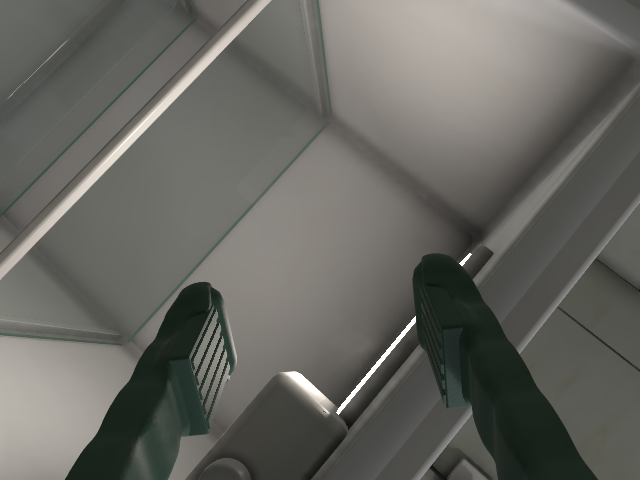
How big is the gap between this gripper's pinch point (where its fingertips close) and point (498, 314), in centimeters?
16.3

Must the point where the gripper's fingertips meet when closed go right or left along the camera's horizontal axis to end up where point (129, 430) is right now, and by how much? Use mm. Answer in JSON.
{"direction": "left", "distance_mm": 42}

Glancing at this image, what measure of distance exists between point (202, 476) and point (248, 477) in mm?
26

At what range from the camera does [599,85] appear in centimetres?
38.0

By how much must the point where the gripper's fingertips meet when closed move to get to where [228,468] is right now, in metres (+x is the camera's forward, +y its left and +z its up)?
(0.126, 0.052, -0.103)

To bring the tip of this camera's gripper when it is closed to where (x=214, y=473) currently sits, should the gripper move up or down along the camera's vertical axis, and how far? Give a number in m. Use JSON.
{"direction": "down", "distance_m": 0.106}

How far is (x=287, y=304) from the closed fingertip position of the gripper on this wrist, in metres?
0.612

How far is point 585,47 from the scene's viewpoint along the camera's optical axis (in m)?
0.362

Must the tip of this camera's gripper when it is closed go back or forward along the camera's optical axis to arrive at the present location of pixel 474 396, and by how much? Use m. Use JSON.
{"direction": "back", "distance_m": 0.050}

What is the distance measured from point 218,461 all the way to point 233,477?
0.047ft

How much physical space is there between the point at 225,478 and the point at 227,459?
0.013 m

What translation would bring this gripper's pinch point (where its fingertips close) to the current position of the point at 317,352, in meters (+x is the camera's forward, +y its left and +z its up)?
(0.588, 0.004, -0.135)

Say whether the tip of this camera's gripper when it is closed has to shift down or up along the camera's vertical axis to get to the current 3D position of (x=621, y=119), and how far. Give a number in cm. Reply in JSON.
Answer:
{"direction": "up", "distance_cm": 9.8}

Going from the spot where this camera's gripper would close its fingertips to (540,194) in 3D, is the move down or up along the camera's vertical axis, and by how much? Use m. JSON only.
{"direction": "up", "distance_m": 0.058}

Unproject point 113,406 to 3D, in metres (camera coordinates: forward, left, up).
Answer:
(0.124, 0.048, -0.038)

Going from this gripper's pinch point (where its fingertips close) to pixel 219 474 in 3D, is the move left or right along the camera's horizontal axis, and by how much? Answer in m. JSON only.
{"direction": "left", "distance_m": 0.057}

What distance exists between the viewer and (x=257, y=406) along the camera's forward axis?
0.324 meters

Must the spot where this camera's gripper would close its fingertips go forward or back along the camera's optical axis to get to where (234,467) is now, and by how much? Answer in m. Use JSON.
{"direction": "forward", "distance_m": 0.128}

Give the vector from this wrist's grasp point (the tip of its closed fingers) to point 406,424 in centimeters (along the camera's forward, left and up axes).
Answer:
(11.8, -4.7, -7.6)

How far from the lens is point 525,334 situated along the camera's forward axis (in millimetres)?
300
